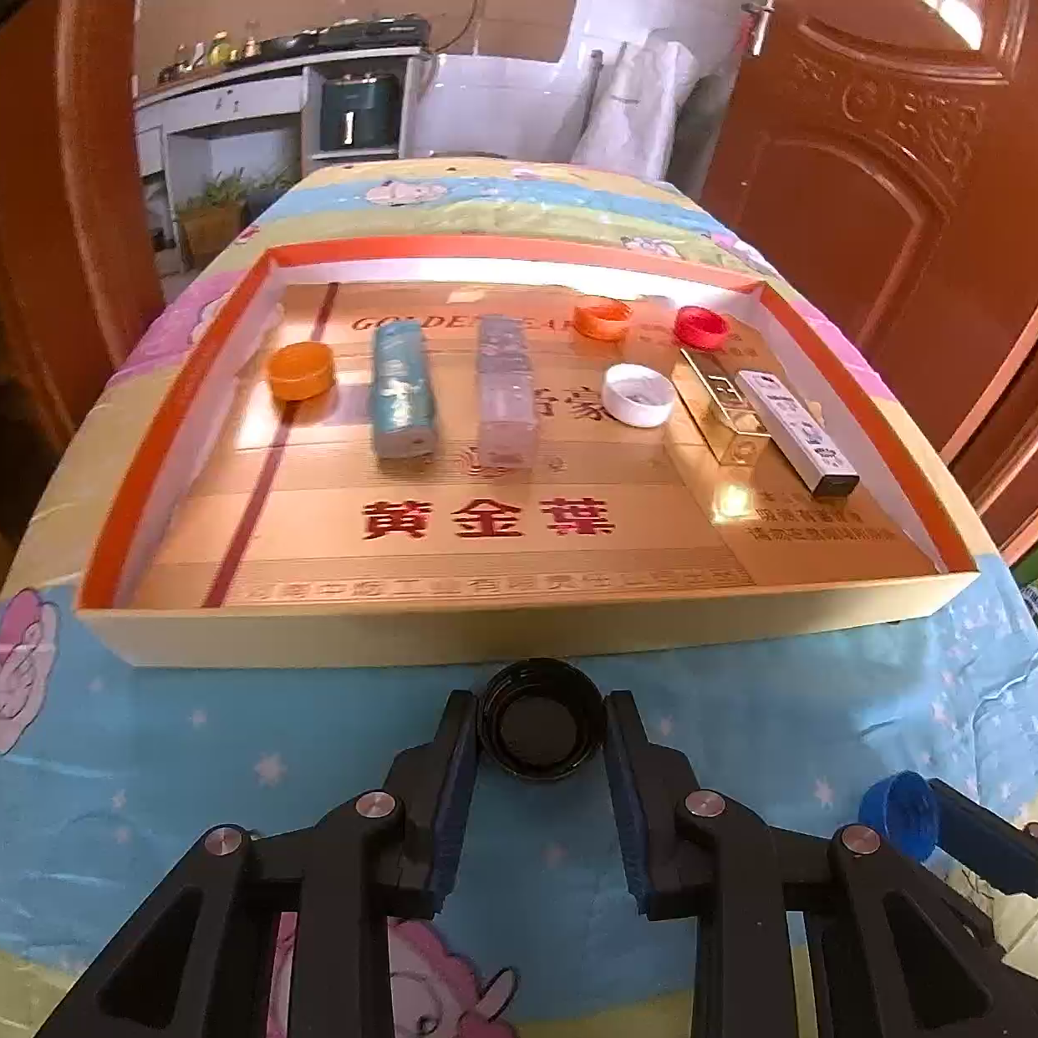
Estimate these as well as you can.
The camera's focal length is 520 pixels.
<question>I'd like to know the width of the white cap at x=638, y=394. Roughly is fine.</question>
<answer>3 centimetres</answer>
<question>How far is the red cap at x=703, y=327 away from the black bottle cap at x=542, y=736?
A: 8 centimetres
B: 4 centimetres
C: 24 centimetres
D: 14 centimetres</question>
<answer>C</answer>
<question>depth from camera for the blue cap at x=900, y=816
A: 12 centimetres
B: 8 centimetres
C: 6 centimetres</question>
<answer>A</answer>
